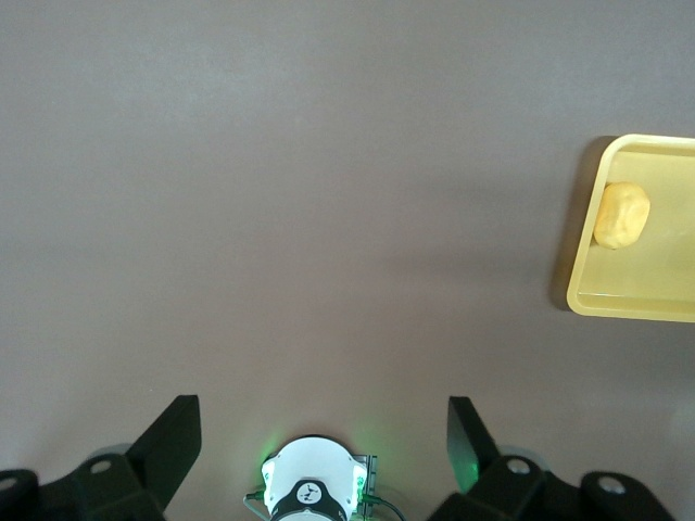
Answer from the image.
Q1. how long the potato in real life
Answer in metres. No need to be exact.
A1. 0.09 meters

